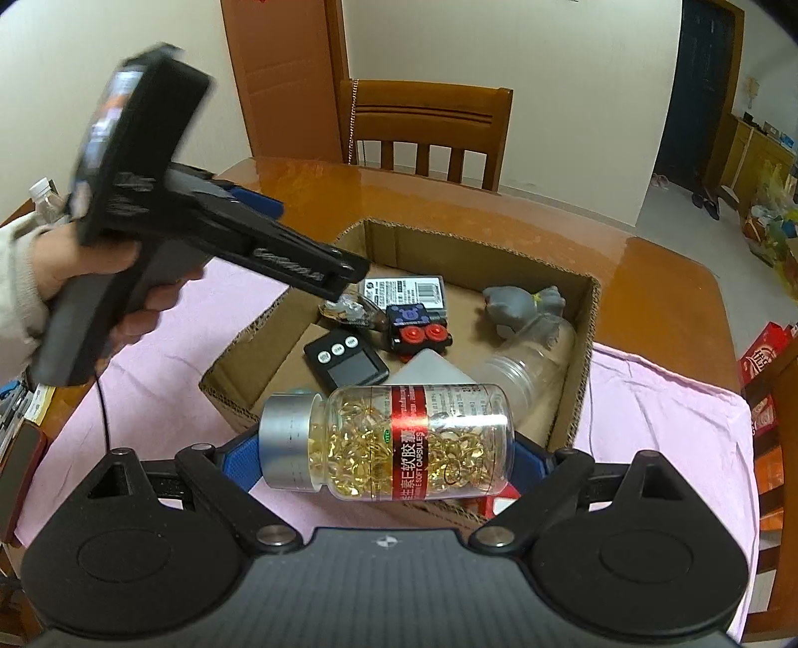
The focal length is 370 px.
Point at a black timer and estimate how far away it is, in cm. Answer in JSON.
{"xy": [348, 361], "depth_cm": 31.6}
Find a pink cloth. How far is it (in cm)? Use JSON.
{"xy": [663, 424], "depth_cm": 27.5}
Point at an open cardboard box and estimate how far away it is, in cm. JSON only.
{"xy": [583, 349], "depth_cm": 25.9}
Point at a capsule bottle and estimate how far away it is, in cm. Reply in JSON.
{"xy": [389, 440], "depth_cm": 11.4}
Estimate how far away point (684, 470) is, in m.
0.242
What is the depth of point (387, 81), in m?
0.692
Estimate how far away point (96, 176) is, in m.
0.095
